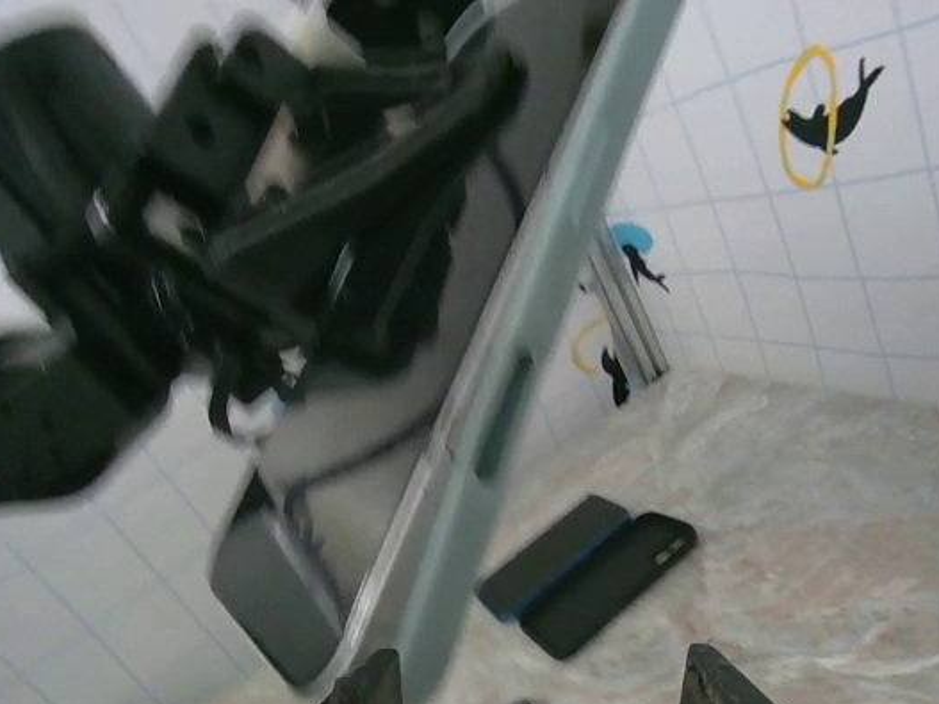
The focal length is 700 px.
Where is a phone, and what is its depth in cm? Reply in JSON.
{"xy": [647, 548], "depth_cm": 56.0}
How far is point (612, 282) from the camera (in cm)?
84.1
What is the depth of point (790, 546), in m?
0.497
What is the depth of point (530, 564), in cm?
61.5
